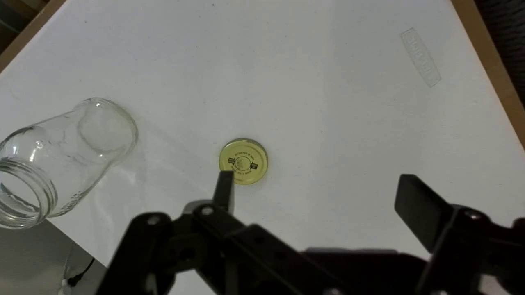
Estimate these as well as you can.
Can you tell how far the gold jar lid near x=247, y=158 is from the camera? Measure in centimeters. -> 40 centimeters
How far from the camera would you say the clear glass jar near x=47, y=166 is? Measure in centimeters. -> 25 centimeters
